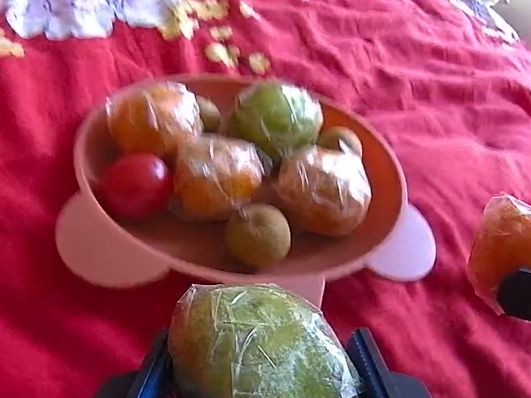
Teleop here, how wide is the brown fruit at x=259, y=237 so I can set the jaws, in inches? It's about 1.0 in across.
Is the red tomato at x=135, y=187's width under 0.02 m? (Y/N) N
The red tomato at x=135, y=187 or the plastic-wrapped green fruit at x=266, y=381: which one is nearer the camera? The plastic-wrapped green fruit is the nearer one.
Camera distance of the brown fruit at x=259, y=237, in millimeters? Approximately 167 mm.
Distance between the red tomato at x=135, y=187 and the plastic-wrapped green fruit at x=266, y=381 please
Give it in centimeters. I get 10.5 cm.
